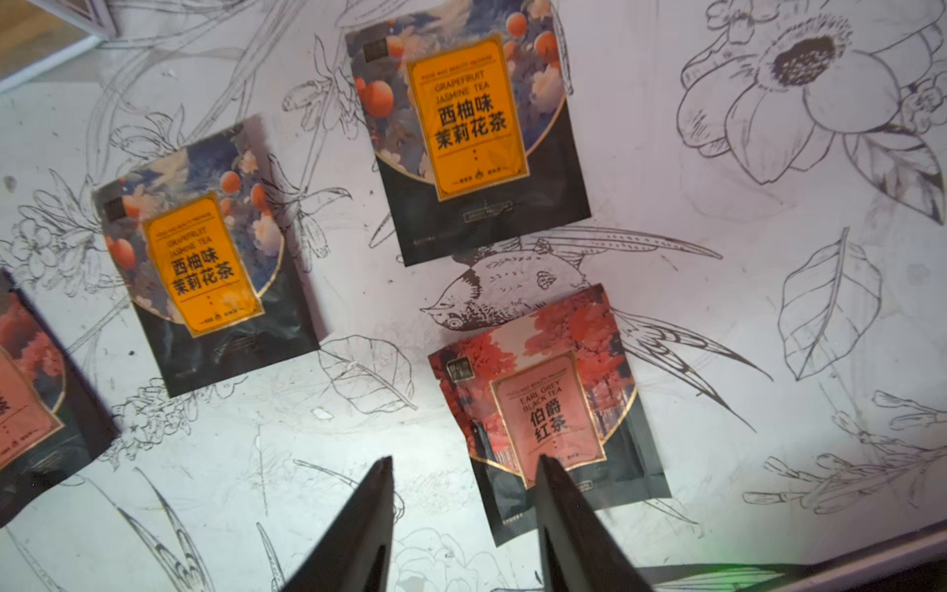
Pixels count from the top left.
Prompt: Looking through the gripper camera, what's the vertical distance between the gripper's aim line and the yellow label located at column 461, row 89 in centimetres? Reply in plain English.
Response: Approximately 9.5 cm up.

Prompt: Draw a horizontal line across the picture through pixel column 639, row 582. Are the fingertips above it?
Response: Yes.

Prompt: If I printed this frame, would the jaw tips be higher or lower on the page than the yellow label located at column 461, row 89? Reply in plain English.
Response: The jaw tips are lower in the frame.

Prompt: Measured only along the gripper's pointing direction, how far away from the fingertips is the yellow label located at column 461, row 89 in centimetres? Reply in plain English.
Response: Around 8.7 cm to go.

